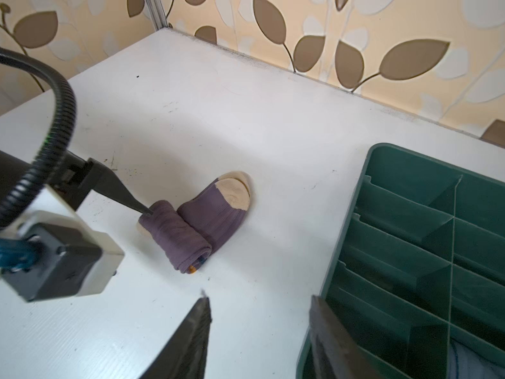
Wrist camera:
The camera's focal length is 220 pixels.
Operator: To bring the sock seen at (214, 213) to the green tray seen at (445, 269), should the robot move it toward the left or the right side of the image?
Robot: right
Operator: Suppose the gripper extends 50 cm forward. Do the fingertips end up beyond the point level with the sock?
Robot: yes
